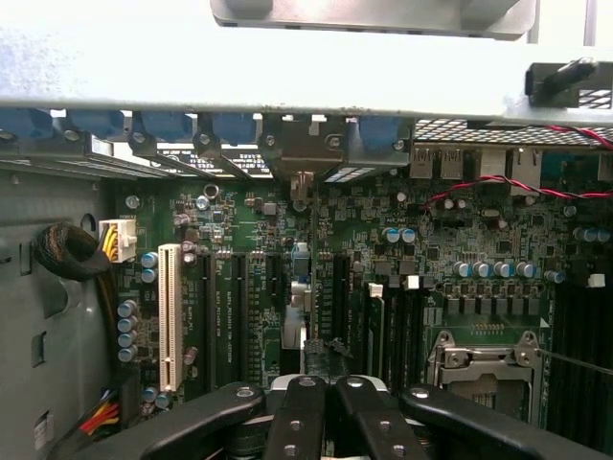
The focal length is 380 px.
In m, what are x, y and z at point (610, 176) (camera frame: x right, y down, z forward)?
(0.175, -0.033, 0.214)

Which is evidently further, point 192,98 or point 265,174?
point 265,174

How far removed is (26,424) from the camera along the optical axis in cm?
16.2

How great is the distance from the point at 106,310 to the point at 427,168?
20.6 centimetres

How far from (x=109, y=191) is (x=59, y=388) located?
10.9 centimetres

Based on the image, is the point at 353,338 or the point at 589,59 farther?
the point at 353,338

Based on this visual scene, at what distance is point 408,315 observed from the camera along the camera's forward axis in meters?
0.234

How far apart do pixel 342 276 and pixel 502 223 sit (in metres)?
0.104

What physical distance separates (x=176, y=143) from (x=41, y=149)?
43mm

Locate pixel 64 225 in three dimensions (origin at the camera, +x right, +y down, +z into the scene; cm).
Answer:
(-11.2, -0.4, 17.4)

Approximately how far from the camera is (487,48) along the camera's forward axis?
78 millimetres

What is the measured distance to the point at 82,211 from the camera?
20.2 cm

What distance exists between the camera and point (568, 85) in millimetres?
79

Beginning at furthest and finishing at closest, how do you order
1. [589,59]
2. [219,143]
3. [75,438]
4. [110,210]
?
[110,210], [75,438], [219,143], [589,59]

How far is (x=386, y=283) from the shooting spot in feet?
0.731

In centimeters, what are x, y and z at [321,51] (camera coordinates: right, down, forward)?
(0.3, -3.7, 7.6)

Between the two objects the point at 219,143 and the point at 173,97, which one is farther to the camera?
the point at 219,143

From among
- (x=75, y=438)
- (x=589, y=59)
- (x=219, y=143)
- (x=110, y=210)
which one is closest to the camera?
(x=589, y=59)

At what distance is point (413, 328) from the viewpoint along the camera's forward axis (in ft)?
0.771

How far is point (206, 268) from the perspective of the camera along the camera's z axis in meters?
0.226

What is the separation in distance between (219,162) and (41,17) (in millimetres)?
74

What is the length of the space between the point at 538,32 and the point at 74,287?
326mm

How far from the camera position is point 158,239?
0.227 metres
